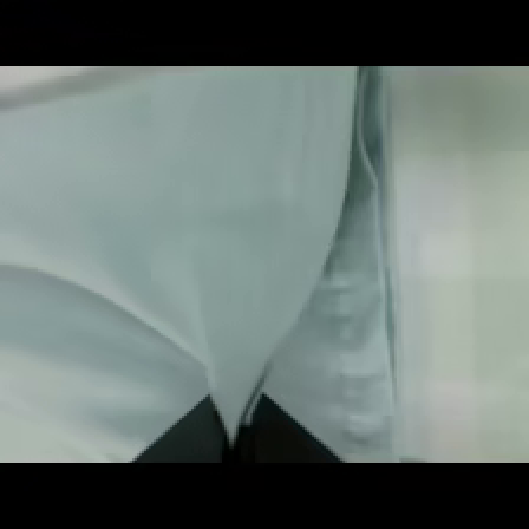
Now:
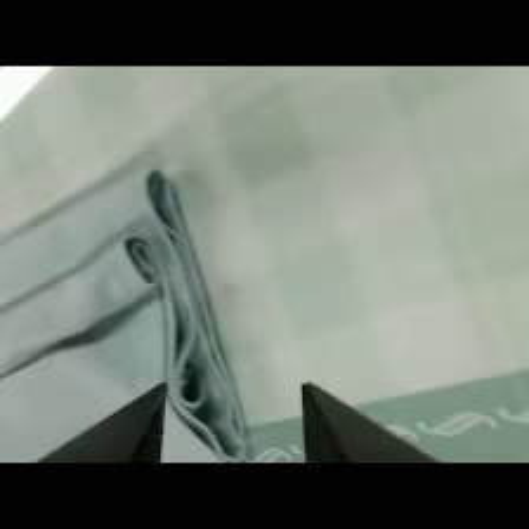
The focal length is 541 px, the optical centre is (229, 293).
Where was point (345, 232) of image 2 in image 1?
out of view
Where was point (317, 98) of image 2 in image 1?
out of view
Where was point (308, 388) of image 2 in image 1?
on the gripper
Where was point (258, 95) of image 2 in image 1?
out of view
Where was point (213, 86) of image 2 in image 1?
out of view
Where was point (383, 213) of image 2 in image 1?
out of view
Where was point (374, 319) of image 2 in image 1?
out of view
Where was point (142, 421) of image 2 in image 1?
on the gripper
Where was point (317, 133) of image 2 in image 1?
out of view
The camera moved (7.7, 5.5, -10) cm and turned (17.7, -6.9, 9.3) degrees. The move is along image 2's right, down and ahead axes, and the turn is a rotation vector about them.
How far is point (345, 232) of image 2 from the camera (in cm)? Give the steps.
Match in image 1: out of view, so can't triangulate
Depth by eye ≈ 24.9 cm
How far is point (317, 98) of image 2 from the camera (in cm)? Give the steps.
Match in image 1: out of view, so can't triangulate
Depth by eye ≈ 24.0 cm
